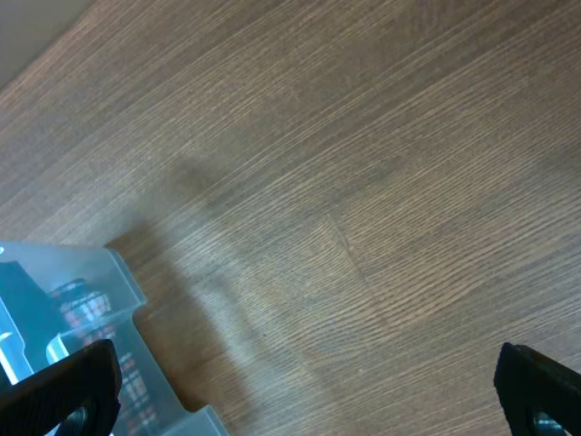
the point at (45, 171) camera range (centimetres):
38.9
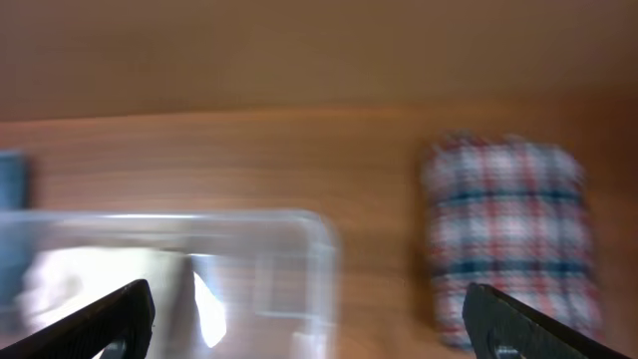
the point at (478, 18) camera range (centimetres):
31.2
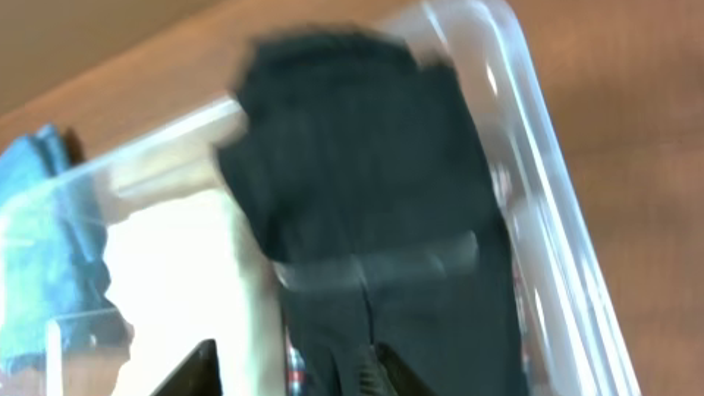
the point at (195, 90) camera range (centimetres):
46.0
